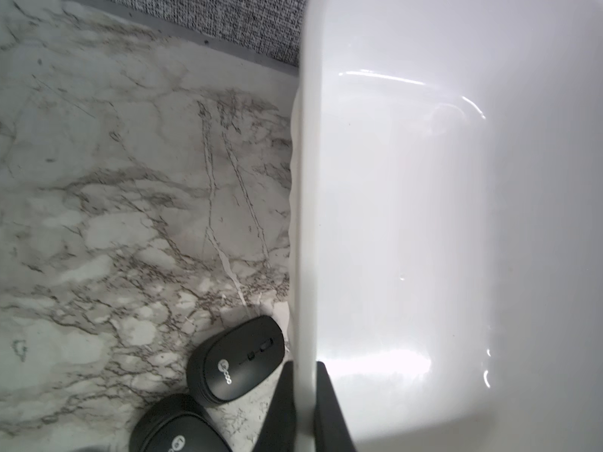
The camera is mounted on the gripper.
What's the length of the vector from the spot at pixel (358, 131) to the spot at pixel (324, 277)?
[A] 8 cm [B] 23 cm [C] 37 cm [D] 14 cm
=> [A]
Which is further off, the spot at pixel (72, 335) or the spot at pixel (324, 277)?
[A] the spot at pixel (324, 277) [B] the spot at pixel (72, 335)
=> [B]
Judging by depth only, is the spot at pixel (124, 129) nearer to the viewer than the spot at pixel (372, 319)?
[A] Yes [B] No
=> [B]
